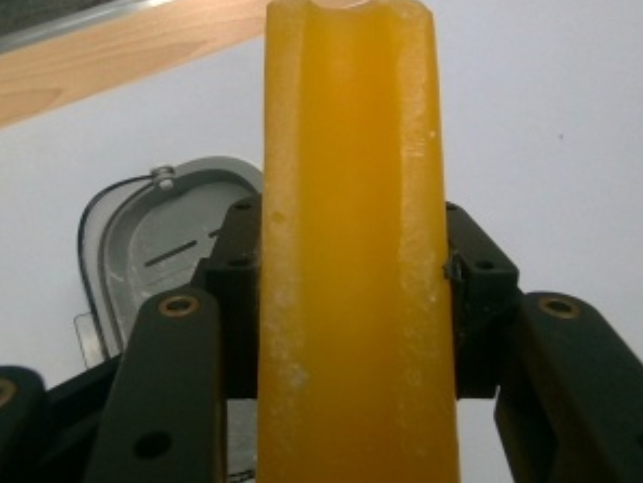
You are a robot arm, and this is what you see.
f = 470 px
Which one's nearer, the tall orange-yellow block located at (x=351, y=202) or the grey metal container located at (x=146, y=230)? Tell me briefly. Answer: That would be the tall orange-yellow block.
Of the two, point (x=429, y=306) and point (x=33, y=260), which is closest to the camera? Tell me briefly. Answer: Point (x=429, y=306) is nearer the lens.
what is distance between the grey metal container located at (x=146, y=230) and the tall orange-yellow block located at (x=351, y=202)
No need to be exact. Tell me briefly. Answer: I get 14 centimeters.
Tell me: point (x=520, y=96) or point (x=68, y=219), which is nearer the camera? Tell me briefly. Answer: The closer one is point (x=68, y=219).
